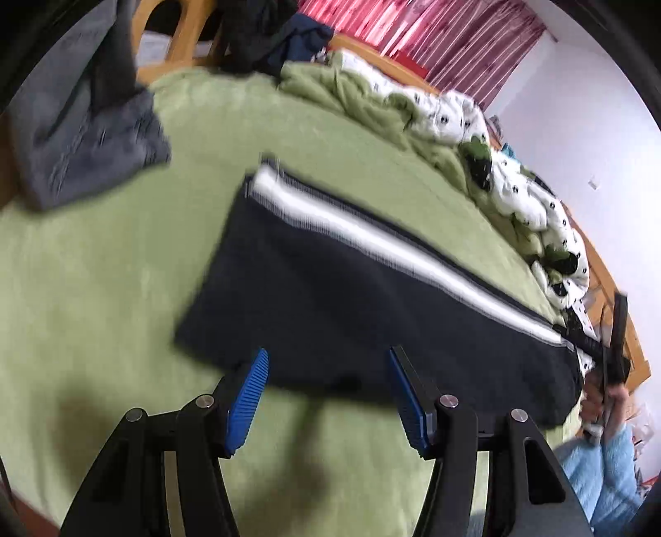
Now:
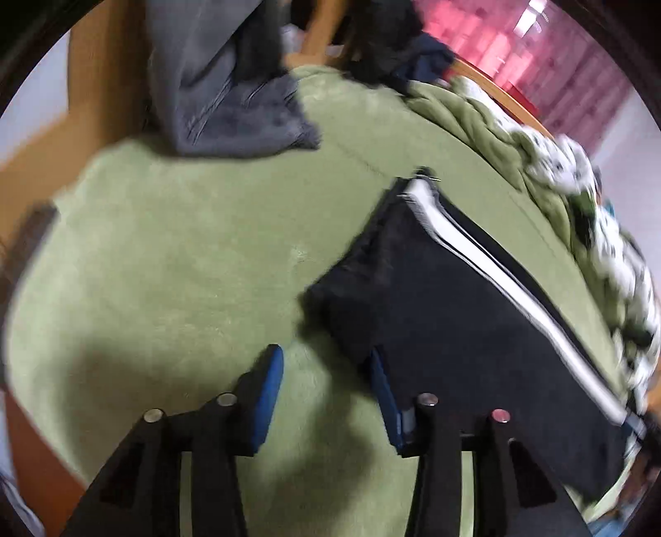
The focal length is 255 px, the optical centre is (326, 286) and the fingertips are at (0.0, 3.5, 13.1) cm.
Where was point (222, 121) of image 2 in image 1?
[79, 163]
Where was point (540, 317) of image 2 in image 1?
[428, 269]
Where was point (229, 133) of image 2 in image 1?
[84, 174]
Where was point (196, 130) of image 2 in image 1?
[58, 180]
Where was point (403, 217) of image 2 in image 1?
[252, 211]
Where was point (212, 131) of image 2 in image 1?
[71, 176]
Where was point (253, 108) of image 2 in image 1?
[106, 140]
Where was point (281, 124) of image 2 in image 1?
[128, 151]
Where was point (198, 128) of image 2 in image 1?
[59, 176]
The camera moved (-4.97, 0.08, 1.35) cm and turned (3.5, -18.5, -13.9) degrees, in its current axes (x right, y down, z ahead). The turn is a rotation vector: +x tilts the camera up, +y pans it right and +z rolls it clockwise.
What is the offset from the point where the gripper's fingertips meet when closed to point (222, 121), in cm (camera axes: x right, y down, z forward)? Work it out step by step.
Same point in image 1: (79, 163)
Lens distortion: too large to triangulate
Depth by eye ≈ 18.9 cm
Right of the camera ≈ -9.8 cm
Down from the camera ≈ -15.6 cm
From the fingertips = (right, down, depth) - fingertips = (-9.8, -15.6, 18.9) - (0.0, 3.5, 13.1) = (-9.8, -19.1, 5.8) cm
Between the fingers? no
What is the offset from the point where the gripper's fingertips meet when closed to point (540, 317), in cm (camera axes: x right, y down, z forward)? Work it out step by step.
Same point in image 1: (428, 269)
Lens distortion: too large to triangulate
Depth by eye ≈ 21.8 cm
Right of the camera ≈ 25.1 cm
Down from the camera ≈ 3.6 cm
From the fingertips = (right, down, depth) - fingertips = (25.1, 3.6, 21.8) - (0.0, 3.5, 13.1) = (25.1, 0.1, 8.7) cm
Between the fingers? no
